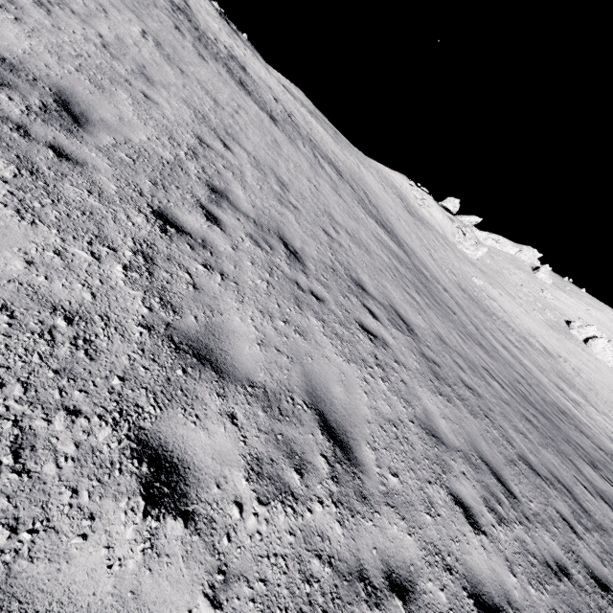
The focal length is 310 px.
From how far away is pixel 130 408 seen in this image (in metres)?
2.26

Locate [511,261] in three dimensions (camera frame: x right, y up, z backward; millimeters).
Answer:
(41559, 9009, -62000)

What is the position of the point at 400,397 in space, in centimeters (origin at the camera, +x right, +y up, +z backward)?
(161, -156, -521)

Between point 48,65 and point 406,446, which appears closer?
point 406,446

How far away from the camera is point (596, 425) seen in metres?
24.6

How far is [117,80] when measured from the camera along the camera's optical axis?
623 centimetres

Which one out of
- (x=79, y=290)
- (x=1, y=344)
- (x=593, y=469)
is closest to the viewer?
(x=1, y=344)

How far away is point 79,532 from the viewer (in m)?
1.66

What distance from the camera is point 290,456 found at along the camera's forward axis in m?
2.89

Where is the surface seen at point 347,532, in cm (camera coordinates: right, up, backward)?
(36, -201, -274)

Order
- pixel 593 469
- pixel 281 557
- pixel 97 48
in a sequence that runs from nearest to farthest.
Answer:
1. pixel 281 557
2. pixel 97 48
3. pixel 593 469

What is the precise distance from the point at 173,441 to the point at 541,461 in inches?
381

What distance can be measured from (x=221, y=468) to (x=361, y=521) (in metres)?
1.51

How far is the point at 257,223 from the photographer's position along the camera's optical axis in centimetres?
634

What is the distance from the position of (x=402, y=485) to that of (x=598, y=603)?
14.1 feet

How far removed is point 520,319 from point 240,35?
48790 millimetres

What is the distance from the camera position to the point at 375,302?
26.7 ft

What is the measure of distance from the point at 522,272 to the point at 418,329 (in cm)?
6270

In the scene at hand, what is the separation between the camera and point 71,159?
377cm

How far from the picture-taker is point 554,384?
26312 mm

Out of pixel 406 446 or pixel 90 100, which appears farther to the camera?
pixel 90 100

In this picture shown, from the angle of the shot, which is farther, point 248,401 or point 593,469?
point 593,469

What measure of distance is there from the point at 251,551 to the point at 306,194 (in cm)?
1037
